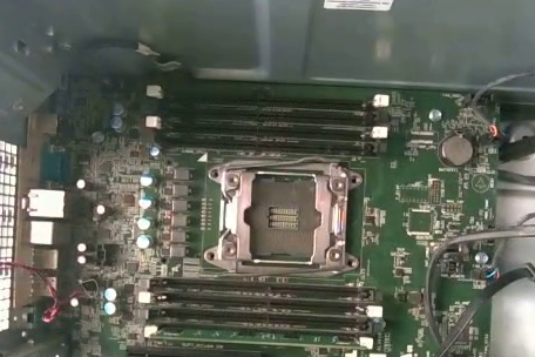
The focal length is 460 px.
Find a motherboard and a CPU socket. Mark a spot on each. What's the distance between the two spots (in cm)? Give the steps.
Motherboard: at (258, 227), depth ≈ 31.3 cm
CPU socket: at (284, 209), depth ≈ 31.3 cm
Difference in the image plane ≈ 2.1 cm
Depth difference = 31.3 − 31.3 = 0.0 cm
Straight-line distance = √(difference in the image plane² + depth difference²) = √(2.1² + 0.0²) = 2.1 cm
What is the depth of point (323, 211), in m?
0.308
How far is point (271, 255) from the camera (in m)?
0.312
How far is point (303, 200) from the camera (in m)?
0.312
